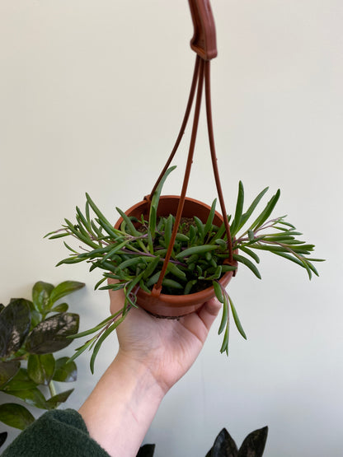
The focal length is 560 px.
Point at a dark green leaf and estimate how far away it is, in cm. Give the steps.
Location: (52, 333)
Edges: (27, 350), (78, 316)
Span in pixels = √((78 − 27)² + (350 − 316)²) = 61 px
Physical span ≈ 7.3 cm
Distance from the camera = focal length × physical span / span in pixels = 560 × 7.3 / 61 = 67.0 cm
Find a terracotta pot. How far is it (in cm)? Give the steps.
Location: (176, 300)
Edges: (175, 195), (176, 316)
Span in pixels = √((176 − 175)² + (316 − 195)²) = 121 px
Physical span ≈ 10.6 cm
Distance from the camera = focal length × physical span / span in pixels = 560 × 10.6 / 121 = 49.1 cm
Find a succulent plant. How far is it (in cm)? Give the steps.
Location: (187, 256)
Edges: (58, 263), (313, 246)
Span in pixels = √((313 − 58)² + (263 − 246)²) = 256 px
Physical span ≈ 22.0 cm
Distance from the camera = focal length × physical span / span in pixels = 560 × 22.0 / 256 = 48.1 cm
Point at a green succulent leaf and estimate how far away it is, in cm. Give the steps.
Location: (156, 201)
Edges: (152, 237), (171, 166)
Span in pixels = √((171 − 152)² + (237 − 166)²) = 73 px
Physical span ≈ 6.7 cm
Distance from the camera = focal length × physical span / span in pixels = 560 × 6.7 / 73 = 51.4 cm
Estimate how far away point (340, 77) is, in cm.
68.7
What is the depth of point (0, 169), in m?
0.726
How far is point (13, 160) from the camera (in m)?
0.724
